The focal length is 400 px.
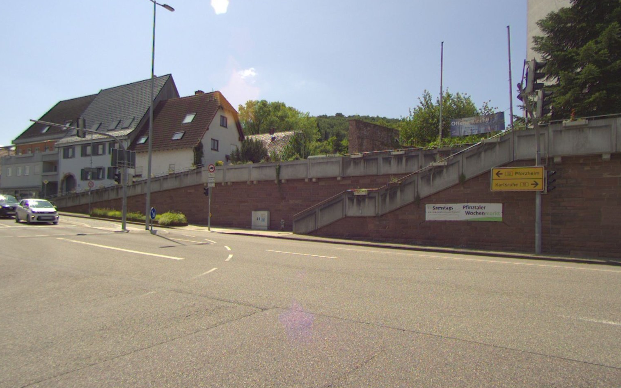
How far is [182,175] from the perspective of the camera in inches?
1337

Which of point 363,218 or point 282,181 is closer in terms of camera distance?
point 363,218

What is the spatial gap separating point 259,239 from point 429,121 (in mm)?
30928

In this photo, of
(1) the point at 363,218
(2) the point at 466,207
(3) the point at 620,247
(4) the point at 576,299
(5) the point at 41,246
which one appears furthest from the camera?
(1) the point at 363,218

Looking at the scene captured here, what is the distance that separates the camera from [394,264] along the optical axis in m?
10.8

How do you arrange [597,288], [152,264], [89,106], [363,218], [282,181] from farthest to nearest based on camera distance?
[89,106] > [282,181] > [363,218] > [152,264] > [597,288]

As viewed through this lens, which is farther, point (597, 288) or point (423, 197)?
point (423, 197)

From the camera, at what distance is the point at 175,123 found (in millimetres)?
43076

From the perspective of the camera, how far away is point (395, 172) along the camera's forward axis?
24.9 m

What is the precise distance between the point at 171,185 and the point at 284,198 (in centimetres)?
1186

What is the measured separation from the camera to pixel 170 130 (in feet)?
139

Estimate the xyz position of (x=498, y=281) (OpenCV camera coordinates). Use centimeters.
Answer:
(386, 173, 860)

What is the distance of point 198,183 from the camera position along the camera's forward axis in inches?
1310

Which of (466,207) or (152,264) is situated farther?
(466,207)

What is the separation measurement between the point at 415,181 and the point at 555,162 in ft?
19.7

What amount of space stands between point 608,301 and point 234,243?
1131 centimetres

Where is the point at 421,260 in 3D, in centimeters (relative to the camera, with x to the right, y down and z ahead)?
(315, 182, 1172)

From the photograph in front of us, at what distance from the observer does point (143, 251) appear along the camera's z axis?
39.5 ft

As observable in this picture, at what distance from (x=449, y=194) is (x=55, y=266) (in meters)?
17.3

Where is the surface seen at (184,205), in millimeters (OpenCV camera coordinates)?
(-10844, 974, 33995)

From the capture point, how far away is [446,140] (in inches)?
1087

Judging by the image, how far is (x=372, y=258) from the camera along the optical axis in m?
12.0

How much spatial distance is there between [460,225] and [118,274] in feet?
53.9
